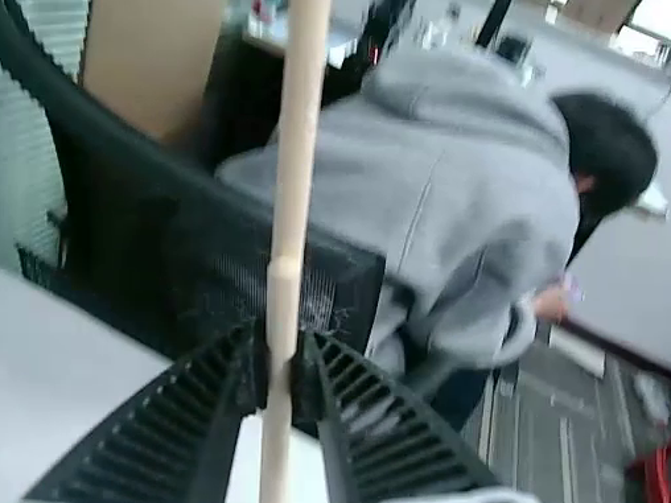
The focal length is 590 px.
From the viewpoint of this shot, is the point at 538,25 under 1000 mm away? Yes or no?
No.

Work out how far the point at 366,275 is from the camera's viewpoint. (in millimeters) Answer in a sentence.
The point at 366,275 sits 392 mm from the camera.

Could you check which is nearer to the camera, the point at 568,45 or the point at 308,16? Answer in a sentence.
In the comparison between the point at 568,45 and the point at 308,16, the closer to the camera is the point at 308,16.

I'd like to know how much farther the point at 513,383 is than the point at 492,254 from where the camera is. (in millimeters) Answer in a sentence.
The distance from the camera to the point at 513,383 exceeds that to the point at 492,254 by 1104 mm.

What's the depth of the point at 650,165 in this frame, in millimeters? Answer in a sentence.
The camera is separated from the point at 650,165 by 915 mm.

